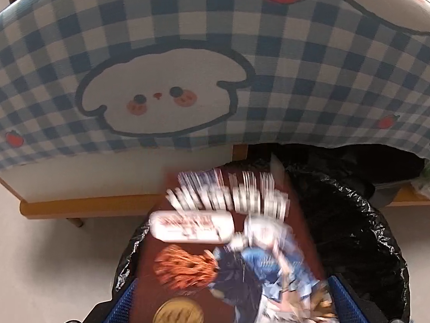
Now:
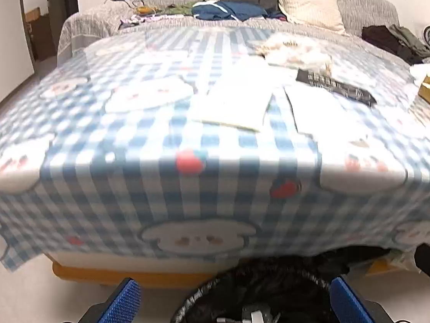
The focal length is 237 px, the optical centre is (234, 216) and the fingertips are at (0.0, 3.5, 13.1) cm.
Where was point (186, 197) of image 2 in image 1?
[131, 9]
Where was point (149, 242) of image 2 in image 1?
[94, 115]
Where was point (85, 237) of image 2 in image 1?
[23, 129]
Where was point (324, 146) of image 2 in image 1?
out of view
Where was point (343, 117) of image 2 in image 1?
out of view
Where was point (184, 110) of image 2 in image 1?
out of view
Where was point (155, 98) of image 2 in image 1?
out of view
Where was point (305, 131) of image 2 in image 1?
out of view
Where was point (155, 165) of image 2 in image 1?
out of view
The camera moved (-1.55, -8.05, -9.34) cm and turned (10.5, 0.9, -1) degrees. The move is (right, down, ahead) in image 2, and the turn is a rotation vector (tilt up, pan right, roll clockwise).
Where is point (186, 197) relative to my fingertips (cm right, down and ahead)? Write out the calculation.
Match in image 1: (131, 9)
Lens distortion: too large to triangulate
Estimated depth ≈ 19.3 cm
Right of the camera = (x − centre x) × depth ÷ focal length = (186 − 234) × 19.3 ÷ 237 = -3.9 cm
Down from the camera = (y − centre y) × depth ÷ focal length = (197 − 216) × 19.3 ÷ 237 = -1.5 cm
Offset = (right, down, depth) − fingertips = (-3.9, -1.5, 19.3) − (0.0, 3.5, 13.1) = (-3.9, -5.0, 6.2) cm
Would the fingertips close on that exact spot? no
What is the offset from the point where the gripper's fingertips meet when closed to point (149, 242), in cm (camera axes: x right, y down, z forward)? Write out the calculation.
Match in image 1: (94, 115)
Lens distortion: too large to triangulate
Estimated depth ≈ 25.2 cm
Right of the camera ≈ -9.4 cm
Down from the camera ≈ 2.9 cm
Offset = (right, down, depth) − fingertips = (-9.4, 2.9, 25.2) − (0.0, 3.5, 13.1) = (-9.4, -0.6, 12.1) cm
Would the fingertips close on that exact spot? no
